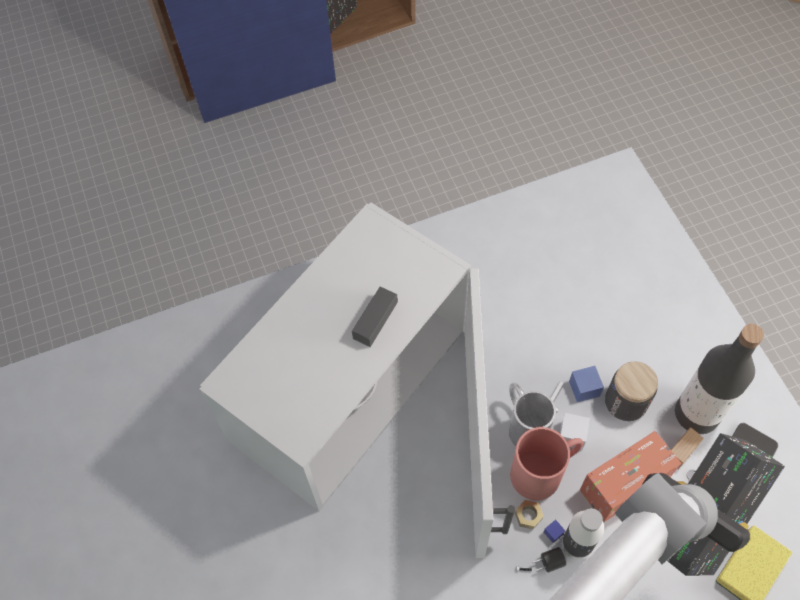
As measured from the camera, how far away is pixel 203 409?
1591 mm

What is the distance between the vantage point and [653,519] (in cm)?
91.4

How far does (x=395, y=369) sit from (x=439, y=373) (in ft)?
0.250

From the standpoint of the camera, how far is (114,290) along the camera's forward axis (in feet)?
7.971

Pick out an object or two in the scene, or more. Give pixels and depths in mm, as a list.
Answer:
- cube (554, 531): 1456 mm

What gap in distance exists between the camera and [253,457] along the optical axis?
1.520 metres

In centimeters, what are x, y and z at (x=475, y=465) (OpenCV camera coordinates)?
(11.3, 24.8, 140.8)

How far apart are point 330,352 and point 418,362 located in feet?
0.860

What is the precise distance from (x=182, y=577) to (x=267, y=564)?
0.133 metres

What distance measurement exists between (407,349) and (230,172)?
1173 mm

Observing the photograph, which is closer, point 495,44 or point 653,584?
point 653,584

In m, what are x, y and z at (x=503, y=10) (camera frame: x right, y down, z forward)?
(0.315, -0.882, 2.860)

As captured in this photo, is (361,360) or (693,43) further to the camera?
(693,43)

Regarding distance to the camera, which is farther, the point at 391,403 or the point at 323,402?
the point at 391,403

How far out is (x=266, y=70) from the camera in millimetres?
2595

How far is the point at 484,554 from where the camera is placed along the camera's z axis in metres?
1.439

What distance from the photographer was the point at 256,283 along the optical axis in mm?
1704

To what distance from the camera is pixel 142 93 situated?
107.88 inches
